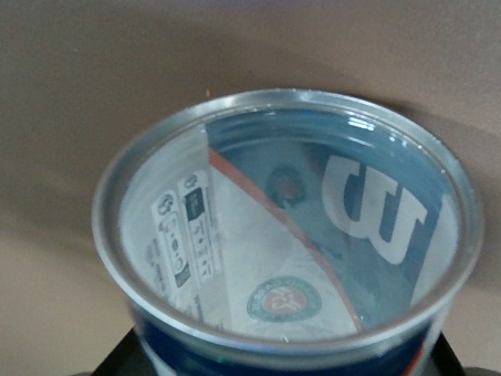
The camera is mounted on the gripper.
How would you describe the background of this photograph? The background is a plain, brownish-grey surface with soft shadows.
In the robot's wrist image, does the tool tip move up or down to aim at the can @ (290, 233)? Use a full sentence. To aim directly at the can @ (290, 233), the end effector must shift, in its own camera frame, up.
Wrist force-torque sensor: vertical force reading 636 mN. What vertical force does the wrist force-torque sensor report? The wrist force-torque sensor reports a vertical force of 636 mN.
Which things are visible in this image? The image shows a clear cylindrical can with a metal rim and printed labelling, along with dark parts at the bottom edge that are probably the gripper.
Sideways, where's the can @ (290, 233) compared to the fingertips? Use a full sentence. To line the gripper up with the can @ (290, 233), it needs to move 0.2 cm right.
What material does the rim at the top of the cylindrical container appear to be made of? The rim appears to be made of shiny, silver-coloured metal.
